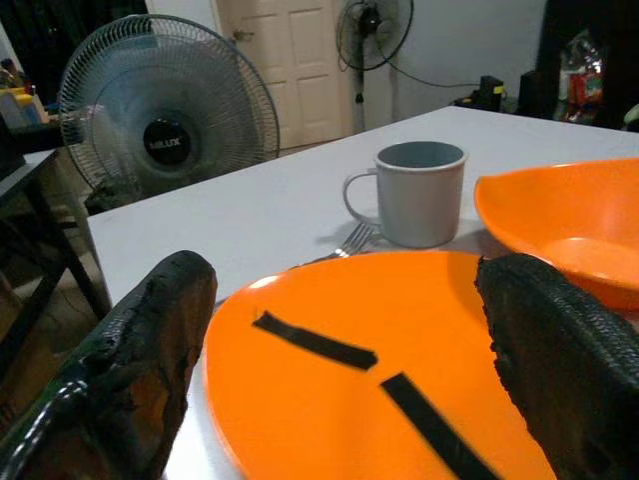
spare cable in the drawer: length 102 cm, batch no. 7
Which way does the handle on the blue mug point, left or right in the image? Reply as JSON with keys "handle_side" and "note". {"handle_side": "left", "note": "the mug is grey, not blue"}
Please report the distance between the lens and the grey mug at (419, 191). 0.329m.
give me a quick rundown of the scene A white table holds an orange plate with two dark strips on it, plus a fork, a grey mug and an orange bowl. Two dark gripper fingers come in from the bottom left and right. Behind the table there are two fans and a pale door.
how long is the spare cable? 102 cm
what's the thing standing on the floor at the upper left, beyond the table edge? An electric fan.
